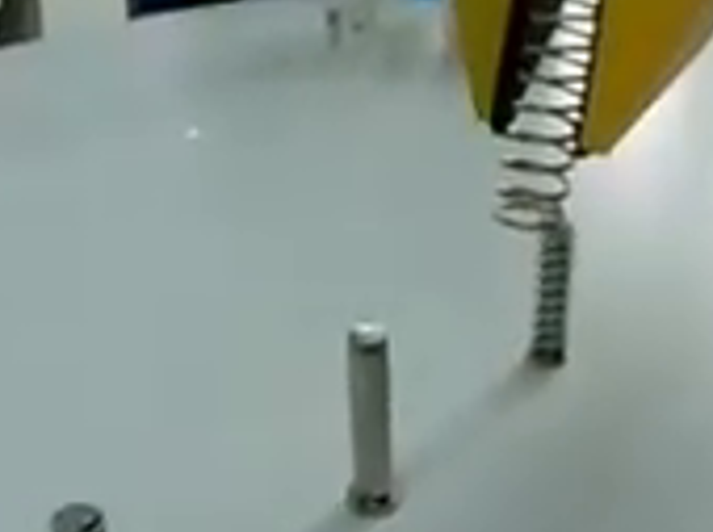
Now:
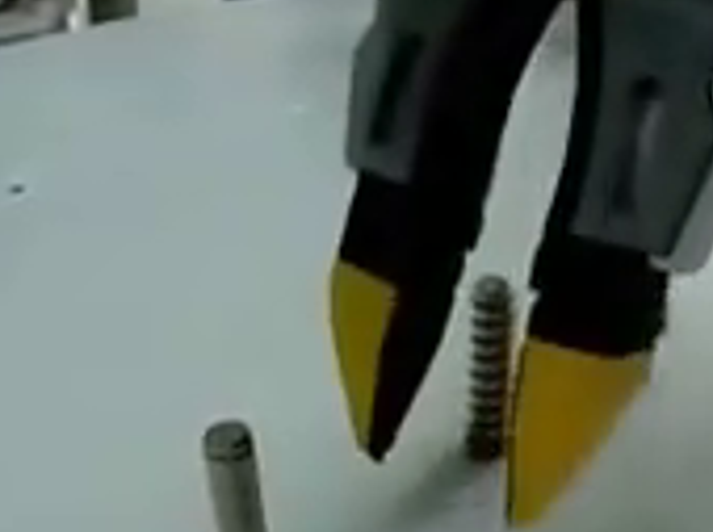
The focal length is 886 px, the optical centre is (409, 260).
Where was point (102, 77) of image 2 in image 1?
[4, 103]
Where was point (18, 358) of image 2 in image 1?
out of view
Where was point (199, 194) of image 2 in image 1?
[98, 222]
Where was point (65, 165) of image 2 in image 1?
out of view
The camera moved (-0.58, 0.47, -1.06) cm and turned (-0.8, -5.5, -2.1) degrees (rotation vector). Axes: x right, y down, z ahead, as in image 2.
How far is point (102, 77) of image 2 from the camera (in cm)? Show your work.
Match in image 1: (4, 103)
Lens distortion: too large to triangulate
Depth by eye ≈ 85.7 cm
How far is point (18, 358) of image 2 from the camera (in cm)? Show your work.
Match in image 1: out of view, so can't triangulate
Depth by eye ≈ 33.9 cm
